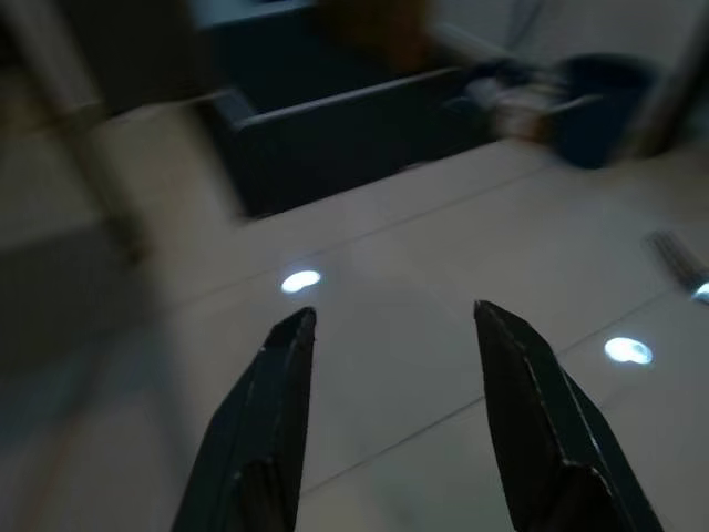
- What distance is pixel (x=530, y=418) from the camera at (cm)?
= 7.7
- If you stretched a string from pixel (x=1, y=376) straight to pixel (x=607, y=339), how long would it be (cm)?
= 135.0
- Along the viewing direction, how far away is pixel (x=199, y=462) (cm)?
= 7.3
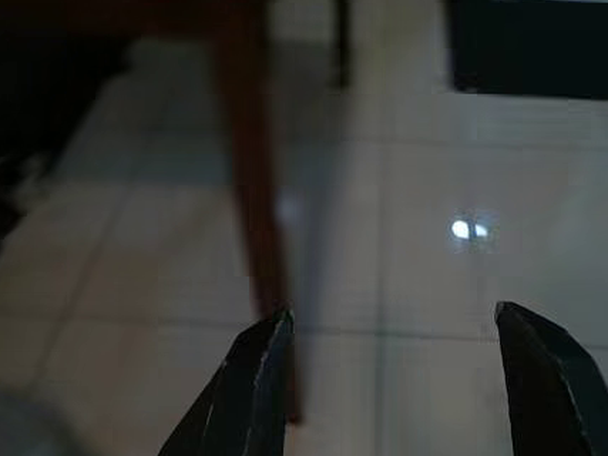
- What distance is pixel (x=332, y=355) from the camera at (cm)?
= 98.3
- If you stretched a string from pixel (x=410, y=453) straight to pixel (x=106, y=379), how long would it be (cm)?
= 50.7
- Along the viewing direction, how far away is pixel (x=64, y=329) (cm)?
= 104.7
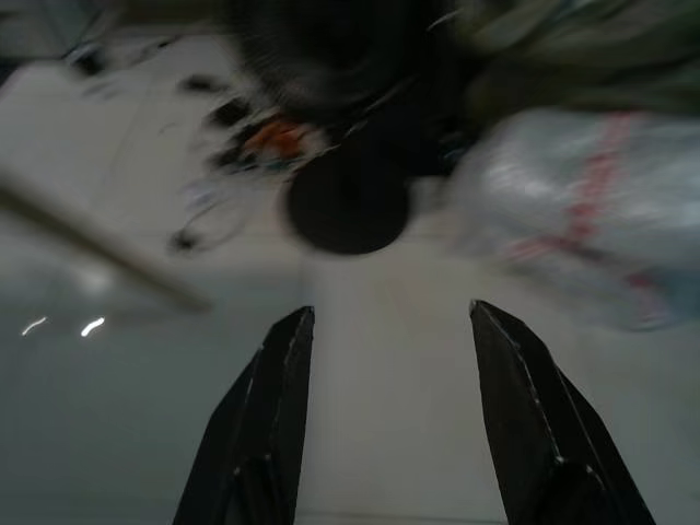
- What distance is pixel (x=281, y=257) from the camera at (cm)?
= 100.6
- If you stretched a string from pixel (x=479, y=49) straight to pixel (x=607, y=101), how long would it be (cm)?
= 25.4
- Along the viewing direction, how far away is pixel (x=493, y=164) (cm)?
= 81.2
